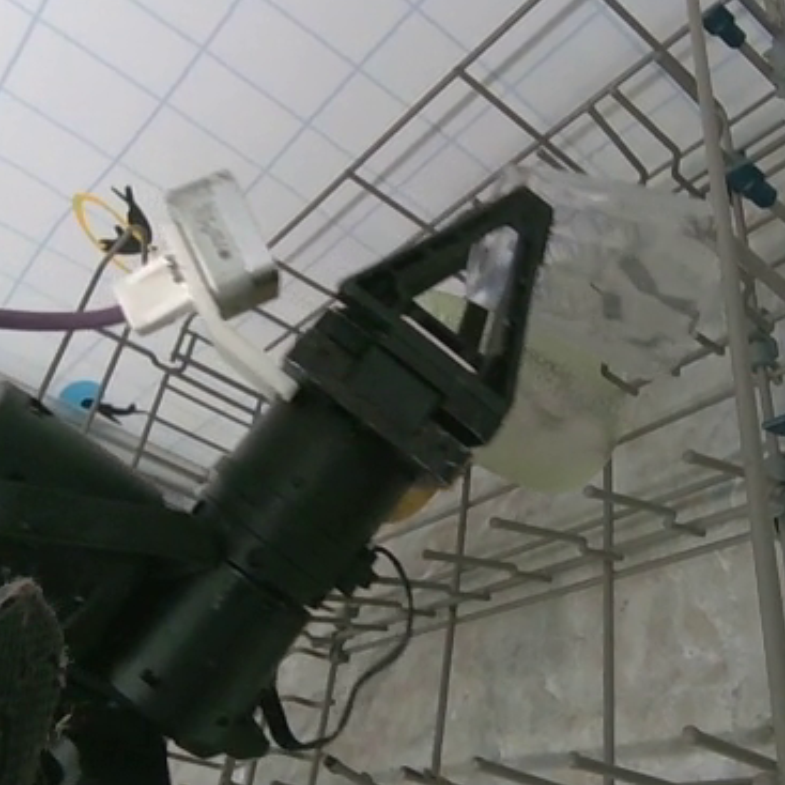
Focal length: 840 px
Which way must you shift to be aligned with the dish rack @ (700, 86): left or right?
right
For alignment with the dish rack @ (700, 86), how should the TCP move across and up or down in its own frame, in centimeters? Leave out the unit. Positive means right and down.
8.2, -2.2
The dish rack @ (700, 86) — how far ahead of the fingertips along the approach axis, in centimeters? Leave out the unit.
21.5
